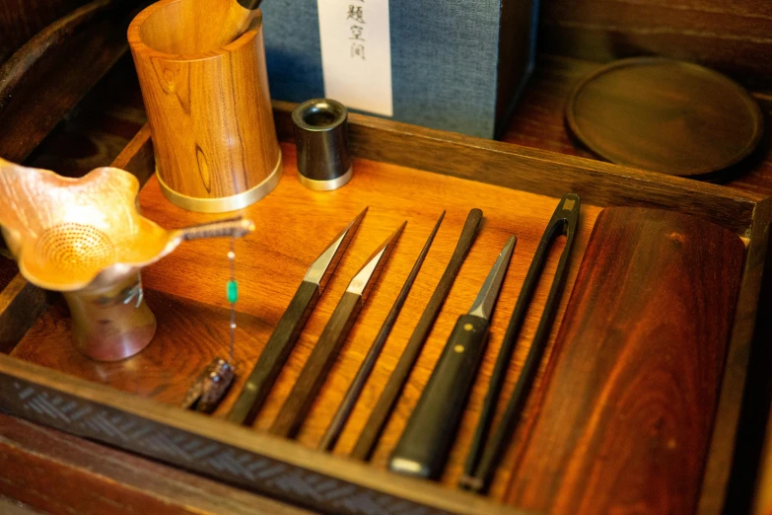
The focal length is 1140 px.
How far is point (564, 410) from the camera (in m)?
0.504
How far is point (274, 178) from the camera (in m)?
0.637
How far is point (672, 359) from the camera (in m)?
0.518
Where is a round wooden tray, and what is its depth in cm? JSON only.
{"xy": [665, 116], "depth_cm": 67.7}
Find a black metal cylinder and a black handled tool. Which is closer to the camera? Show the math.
Black metal cylinder: pixel (321, 144), depth ≈ 61.5 cm
Black handled tool: pixel (538, 344), depth ≈ 53.7 cm
Comparison: 53.7 < 61.5
Closer: black handled tool
